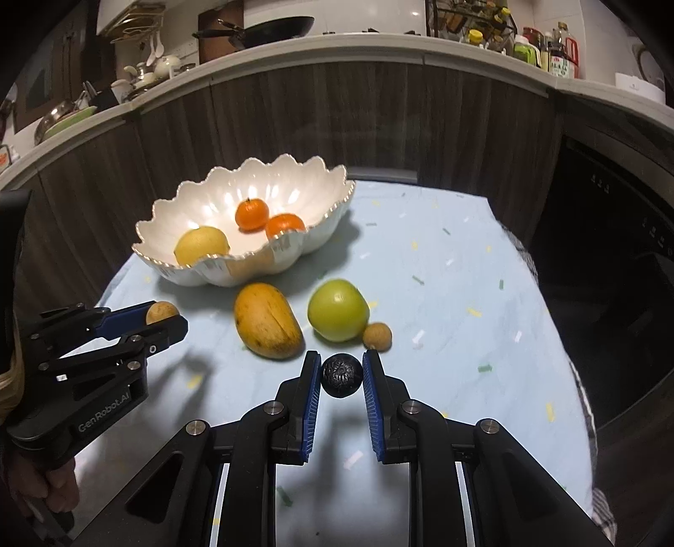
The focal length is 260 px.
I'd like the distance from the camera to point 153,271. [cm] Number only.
28.3

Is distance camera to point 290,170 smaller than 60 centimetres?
Yes

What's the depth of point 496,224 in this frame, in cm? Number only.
31.6

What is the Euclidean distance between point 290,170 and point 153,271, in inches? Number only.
10.1

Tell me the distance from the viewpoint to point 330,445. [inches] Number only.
5.8

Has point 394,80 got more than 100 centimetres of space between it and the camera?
No

